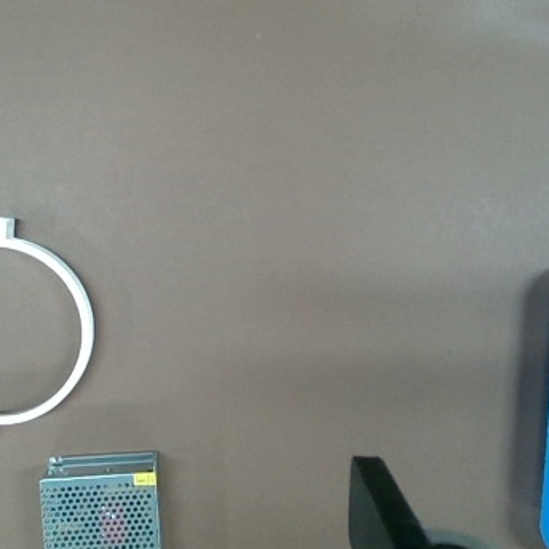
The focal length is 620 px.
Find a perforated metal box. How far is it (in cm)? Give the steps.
Pixel: (99, 497)
Edge pixels: (44, 533), (158, 526)
Span in pixels = sqrt((158 - 44)^2 + (533 - 526)^2) = 114 px
Physical span ≈ 9.7 cm
Depth = focal length * physical span / span in pixels = 620 * 9.7 / 114 = 52.8 cm
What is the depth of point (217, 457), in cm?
56.1
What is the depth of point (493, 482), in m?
0.569
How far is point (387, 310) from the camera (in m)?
0.564
